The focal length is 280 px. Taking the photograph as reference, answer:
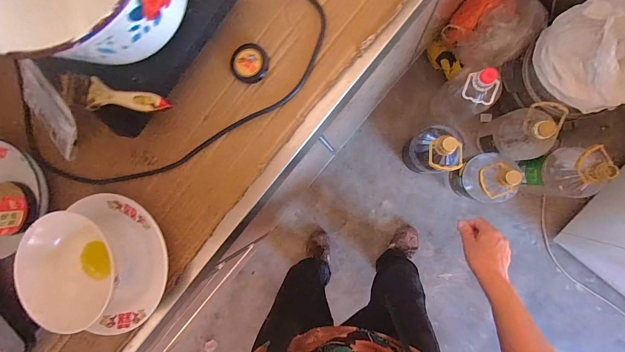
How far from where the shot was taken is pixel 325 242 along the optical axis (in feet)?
3.596

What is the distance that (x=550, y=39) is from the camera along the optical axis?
2.564 feet

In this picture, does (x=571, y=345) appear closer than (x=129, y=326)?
No

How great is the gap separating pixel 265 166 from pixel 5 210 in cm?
35.8

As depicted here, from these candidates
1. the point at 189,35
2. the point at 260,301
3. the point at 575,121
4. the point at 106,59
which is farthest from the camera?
the point at 260,301

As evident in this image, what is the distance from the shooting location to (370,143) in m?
1.122

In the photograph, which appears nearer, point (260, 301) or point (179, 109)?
point (179, 109)

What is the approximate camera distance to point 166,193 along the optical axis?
423 millimetres

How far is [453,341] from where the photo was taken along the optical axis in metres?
1.061

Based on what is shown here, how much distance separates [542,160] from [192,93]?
1.018 meters

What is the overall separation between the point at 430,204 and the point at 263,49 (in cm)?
92.7

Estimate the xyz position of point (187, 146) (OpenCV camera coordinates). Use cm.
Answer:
(-18.6, -4.4, 42.3)

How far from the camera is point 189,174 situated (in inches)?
16.49

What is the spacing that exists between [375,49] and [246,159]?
0.235m

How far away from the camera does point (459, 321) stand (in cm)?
105.7

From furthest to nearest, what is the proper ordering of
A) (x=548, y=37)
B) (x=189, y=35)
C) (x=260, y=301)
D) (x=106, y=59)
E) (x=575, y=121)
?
(x=260, y=301) → (x=575, y=121) → (x=548, y=37) → (x=189, y=35) → (x=106, y=59)

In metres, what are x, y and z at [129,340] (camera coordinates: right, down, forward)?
(-0.278, 0.251, 0.432)

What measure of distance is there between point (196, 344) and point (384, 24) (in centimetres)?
128.8

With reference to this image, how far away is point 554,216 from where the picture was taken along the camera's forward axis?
3.380 feet

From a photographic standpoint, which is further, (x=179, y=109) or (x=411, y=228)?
(x=411, y=228)

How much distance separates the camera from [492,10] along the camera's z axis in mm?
894

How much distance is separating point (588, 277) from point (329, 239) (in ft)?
3.079

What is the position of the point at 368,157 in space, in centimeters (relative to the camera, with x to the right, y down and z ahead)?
(22.1, -7.4, 112.4)
